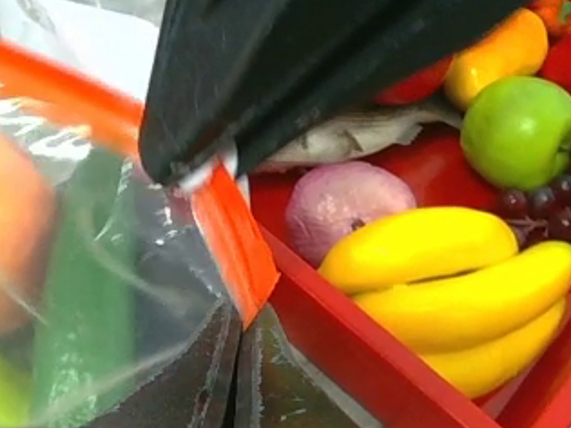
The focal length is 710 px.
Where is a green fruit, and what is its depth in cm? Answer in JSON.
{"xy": [522, 122], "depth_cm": 45.9}
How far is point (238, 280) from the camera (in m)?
0.149
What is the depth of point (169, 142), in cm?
14.7
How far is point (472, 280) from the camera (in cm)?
36.6
